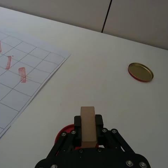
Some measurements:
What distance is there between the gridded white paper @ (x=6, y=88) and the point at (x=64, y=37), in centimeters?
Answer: Approx. 22.1 cm
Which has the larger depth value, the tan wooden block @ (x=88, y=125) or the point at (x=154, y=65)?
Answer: The point at (x=154, y=65)
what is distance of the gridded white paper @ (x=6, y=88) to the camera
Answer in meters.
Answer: Approx. 0.265 m
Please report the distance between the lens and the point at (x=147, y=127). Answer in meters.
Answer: Approx. 0.275 m
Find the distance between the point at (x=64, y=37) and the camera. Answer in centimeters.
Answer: Approx. 40.4 cm
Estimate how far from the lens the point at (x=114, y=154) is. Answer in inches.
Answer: Approx. 4.2 in
